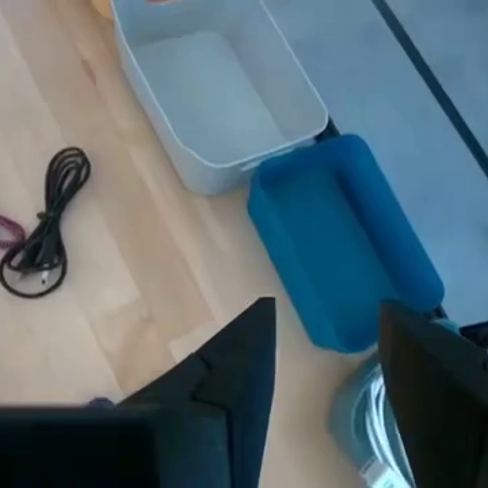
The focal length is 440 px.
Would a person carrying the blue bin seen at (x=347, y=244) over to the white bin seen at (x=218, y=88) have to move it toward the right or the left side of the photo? left
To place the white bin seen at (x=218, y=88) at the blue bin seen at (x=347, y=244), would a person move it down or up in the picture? down
